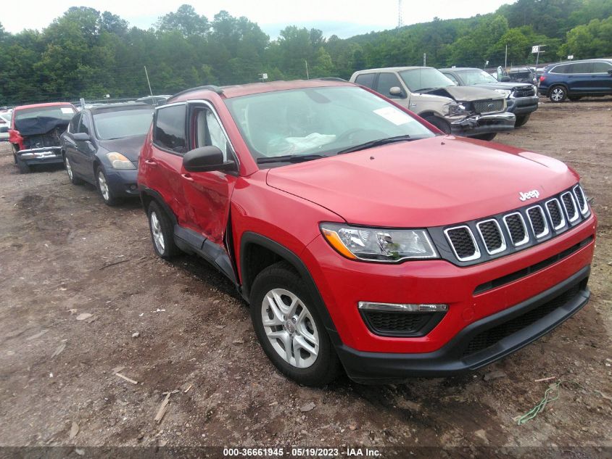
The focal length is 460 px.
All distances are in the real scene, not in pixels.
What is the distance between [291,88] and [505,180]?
75.4 inches

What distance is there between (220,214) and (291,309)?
1.04 meters

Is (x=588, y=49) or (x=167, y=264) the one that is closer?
(x=167, y=264)

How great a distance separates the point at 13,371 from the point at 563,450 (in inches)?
137

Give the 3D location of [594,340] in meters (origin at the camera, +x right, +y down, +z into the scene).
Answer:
(1.87, 0.72, 2.99)

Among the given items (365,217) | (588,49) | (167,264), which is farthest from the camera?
(588,49)

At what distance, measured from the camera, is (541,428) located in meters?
2.32

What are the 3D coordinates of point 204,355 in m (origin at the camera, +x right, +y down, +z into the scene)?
(-0.72, 0.89, 3.26)

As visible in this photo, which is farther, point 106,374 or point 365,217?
point 106,374

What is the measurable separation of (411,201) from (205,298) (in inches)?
100

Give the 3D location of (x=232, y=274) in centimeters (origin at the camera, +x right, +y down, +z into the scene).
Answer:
(-53, 32, 329)

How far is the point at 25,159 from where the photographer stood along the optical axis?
1149 centimetres

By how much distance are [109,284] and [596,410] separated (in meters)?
4.25

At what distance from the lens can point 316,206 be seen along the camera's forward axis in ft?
7.65

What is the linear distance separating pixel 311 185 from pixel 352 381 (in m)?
1.23

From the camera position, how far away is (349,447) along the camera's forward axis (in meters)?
2.33

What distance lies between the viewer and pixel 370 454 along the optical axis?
2274mm

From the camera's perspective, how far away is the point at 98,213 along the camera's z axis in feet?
24.7

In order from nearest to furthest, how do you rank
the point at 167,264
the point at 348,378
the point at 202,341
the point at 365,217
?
the point at 365,217
the point at 348,378
the point at 202,341
the point at 167,264

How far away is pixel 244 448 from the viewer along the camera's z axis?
238 cm

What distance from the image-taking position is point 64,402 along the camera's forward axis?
2882 mm

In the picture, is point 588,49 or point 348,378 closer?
point 348,378

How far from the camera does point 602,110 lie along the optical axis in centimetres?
1539
